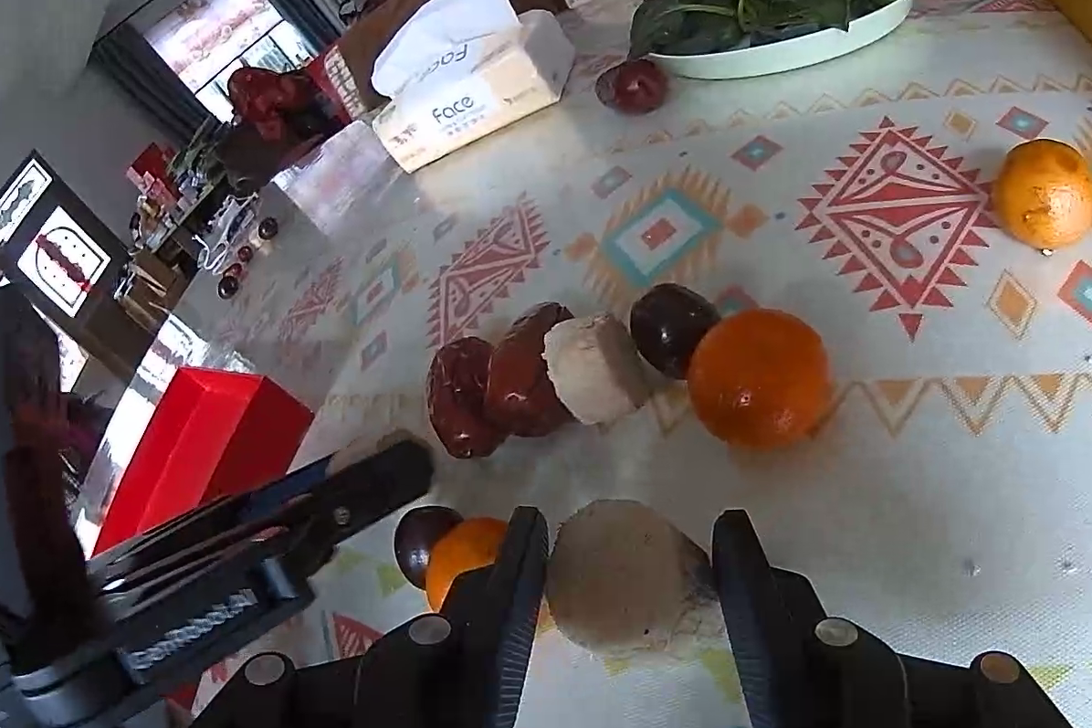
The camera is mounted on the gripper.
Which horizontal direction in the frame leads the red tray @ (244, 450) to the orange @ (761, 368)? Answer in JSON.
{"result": "right"}

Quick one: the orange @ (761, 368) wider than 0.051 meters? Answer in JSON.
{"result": false}

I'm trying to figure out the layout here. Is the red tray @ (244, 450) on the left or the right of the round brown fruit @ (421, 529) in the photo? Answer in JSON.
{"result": "left"}

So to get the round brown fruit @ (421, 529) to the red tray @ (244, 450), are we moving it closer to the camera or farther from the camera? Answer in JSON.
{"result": "farther"}

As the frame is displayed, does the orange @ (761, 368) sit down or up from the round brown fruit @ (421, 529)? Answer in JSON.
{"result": "up"}

